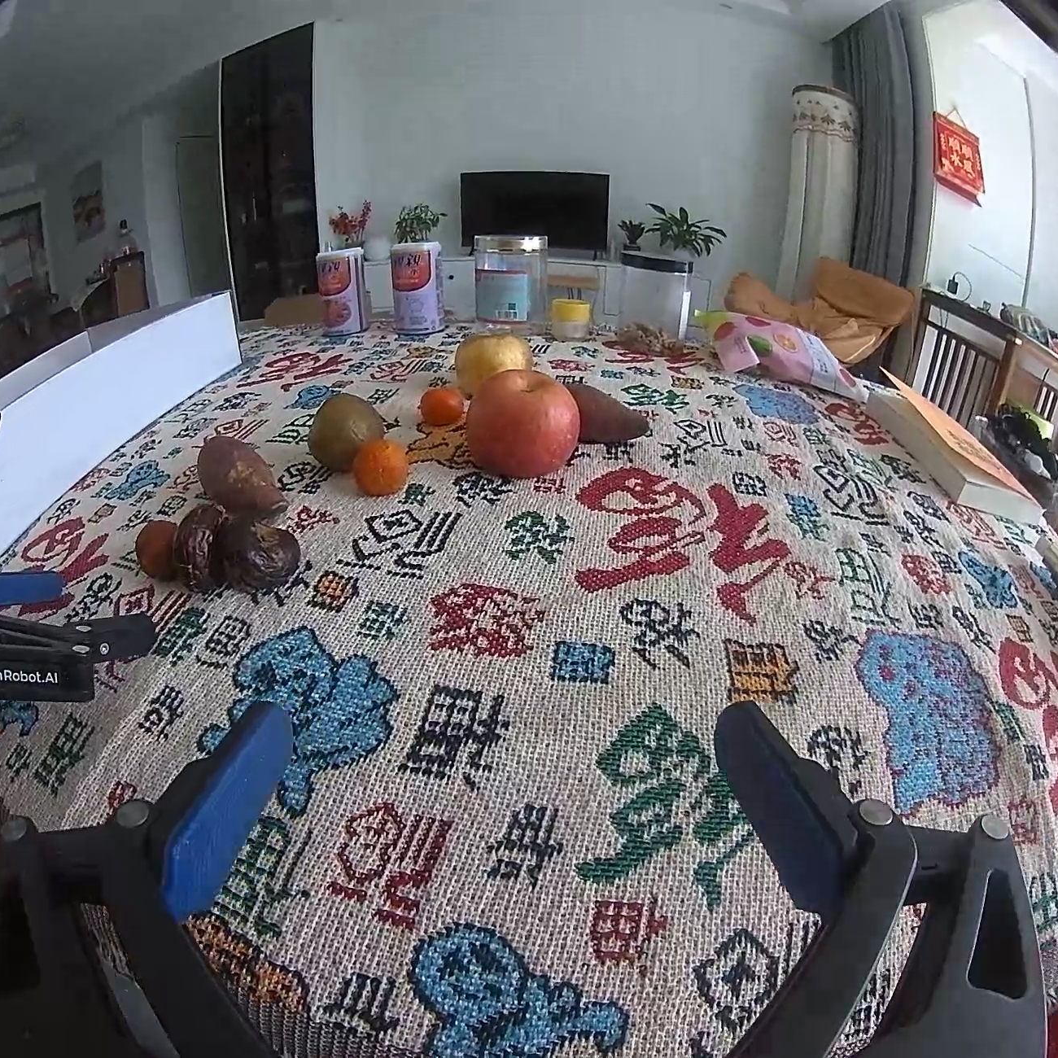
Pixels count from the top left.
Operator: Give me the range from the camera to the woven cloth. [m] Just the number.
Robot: 0.134
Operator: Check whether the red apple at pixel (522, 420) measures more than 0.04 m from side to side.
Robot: Yes
